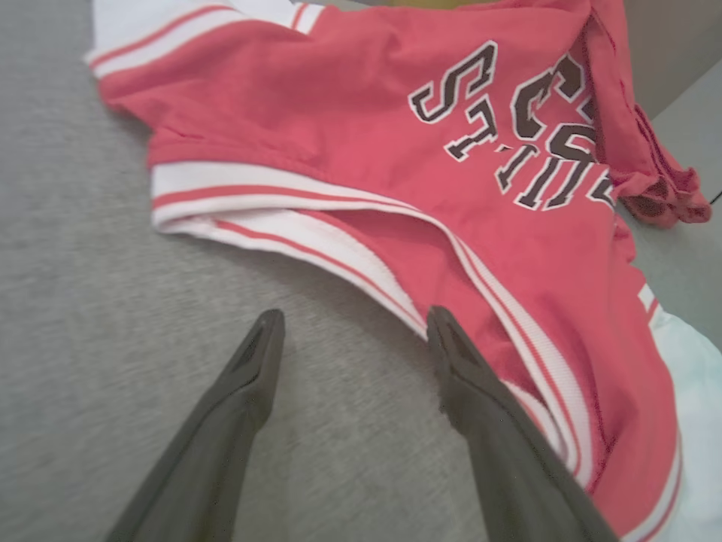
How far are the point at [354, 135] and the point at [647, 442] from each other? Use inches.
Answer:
6.3 in
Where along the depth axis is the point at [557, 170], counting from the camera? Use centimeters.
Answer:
21.1 cm
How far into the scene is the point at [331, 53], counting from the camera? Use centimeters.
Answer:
16.3 cm
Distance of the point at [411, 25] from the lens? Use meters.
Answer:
0.216 m
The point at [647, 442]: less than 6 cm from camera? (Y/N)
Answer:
N
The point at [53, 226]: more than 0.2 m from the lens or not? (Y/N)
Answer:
N
